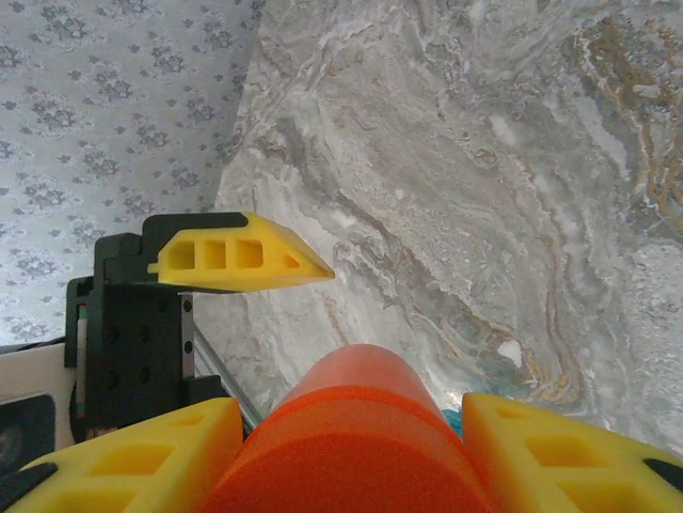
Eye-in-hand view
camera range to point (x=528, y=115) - 32 cm.
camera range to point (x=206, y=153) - 72 cm.
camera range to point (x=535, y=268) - 32 cm.
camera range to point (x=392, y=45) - 43 cm.
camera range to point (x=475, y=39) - 36 cm.
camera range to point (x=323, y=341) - 49 cm.
